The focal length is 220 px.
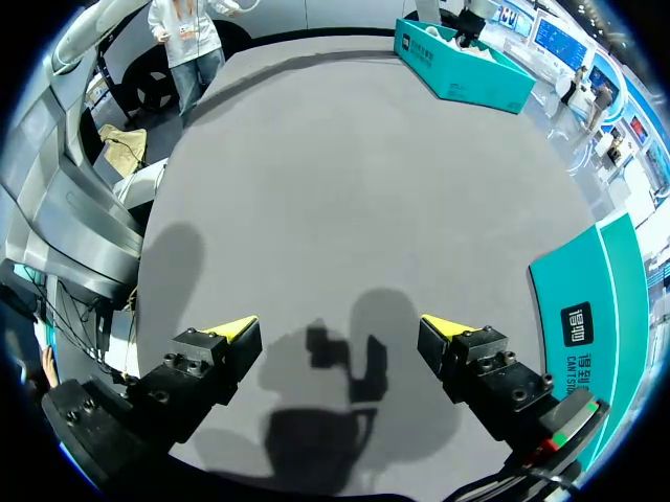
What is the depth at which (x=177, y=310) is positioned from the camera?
0.23m

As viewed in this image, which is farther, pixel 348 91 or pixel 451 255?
pixel 348 91

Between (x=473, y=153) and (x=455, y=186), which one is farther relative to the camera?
(x=473, y=153)

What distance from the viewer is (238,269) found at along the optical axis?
256 mm

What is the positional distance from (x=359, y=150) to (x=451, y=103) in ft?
1.01

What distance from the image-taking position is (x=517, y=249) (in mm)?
255

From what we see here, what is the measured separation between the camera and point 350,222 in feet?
0.91

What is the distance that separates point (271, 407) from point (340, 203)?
0.27 metres

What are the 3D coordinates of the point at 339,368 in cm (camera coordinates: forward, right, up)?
(20.9, 0.0, -13.7)

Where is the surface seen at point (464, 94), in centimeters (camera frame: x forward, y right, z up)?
(38.5, 30.0, 35.2)

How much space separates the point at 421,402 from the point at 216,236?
333mm

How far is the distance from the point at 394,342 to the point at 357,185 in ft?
0.68

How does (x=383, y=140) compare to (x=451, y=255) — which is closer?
(x=451, y=255)

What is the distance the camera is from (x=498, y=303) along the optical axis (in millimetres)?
227

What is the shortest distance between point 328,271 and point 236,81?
2.058ft

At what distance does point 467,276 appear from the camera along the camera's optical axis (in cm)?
24.4

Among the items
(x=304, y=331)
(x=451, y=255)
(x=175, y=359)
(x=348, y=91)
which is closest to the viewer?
(x=175, y=359)

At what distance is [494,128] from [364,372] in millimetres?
547

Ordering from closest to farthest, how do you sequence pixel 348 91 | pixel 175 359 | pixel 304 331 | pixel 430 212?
pixel 175 359
pixel 304 331
pixel 430 212
pixel 348 91

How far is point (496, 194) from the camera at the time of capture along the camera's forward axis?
0.29 meters

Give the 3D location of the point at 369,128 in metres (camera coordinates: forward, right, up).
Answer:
(0.353, 0.052, 0.198)

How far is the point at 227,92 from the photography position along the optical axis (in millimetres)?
447

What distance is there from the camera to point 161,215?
11.52 inches
